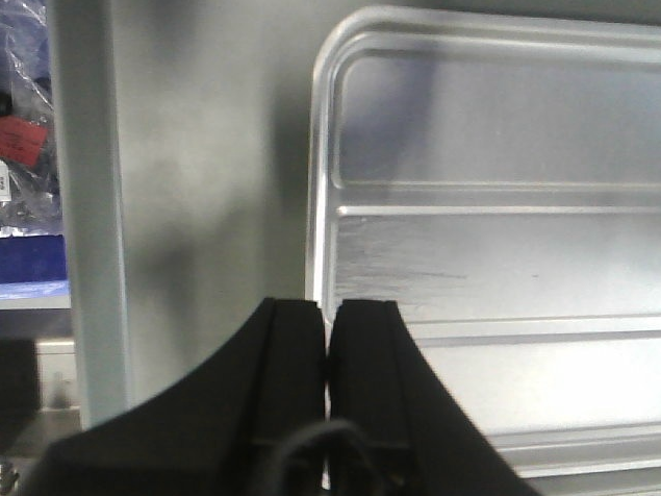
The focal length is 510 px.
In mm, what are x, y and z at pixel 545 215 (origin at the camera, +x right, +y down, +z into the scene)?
(72, -11, 173)

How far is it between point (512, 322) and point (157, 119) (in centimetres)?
13.6

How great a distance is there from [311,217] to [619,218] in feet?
0.350

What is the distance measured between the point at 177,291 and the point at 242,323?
0.077 feet

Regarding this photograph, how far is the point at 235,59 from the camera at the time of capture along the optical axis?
14.8 centimetres

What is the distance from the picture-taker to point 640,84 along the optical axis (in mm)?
167

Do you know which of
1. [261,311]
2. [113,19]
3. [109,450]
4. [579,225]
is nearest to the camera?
[109,450]

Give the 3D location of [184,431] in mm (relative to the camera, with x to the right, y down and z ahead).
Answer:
(-18, 23, 65)

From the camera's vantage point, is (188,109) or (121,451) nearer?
(121,451)

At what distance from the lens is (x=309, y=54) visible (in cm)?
15.0

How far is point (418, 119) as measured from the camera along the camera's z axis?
0.156 m

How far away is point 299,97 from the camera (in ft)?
0.500

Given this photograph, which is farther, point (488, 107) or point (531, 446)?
point (531, 446)

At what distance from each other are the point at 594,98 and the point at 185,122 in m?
0.128

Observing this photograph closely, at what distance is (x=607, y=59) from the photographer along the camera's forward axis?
0.529 feet

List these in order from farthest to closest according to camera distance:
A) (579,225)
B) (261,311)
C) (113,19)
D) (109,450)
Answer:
(579,225)
(113,19)
(261,311)
(109,450)

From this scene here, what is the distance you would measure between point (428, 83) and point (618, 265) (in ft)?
0.316

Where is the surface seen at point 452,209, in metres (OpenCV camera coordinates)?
(0.039, -0.012, 0.167)

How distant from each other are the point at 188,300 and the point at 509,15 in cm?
13.2

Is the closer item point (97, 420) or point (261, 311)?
point (261, 311)

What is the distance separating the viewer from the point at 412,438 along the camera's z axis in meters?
0.071

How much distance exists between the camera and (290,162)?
0.516 feet

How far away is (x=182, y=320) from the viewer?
0.555ft
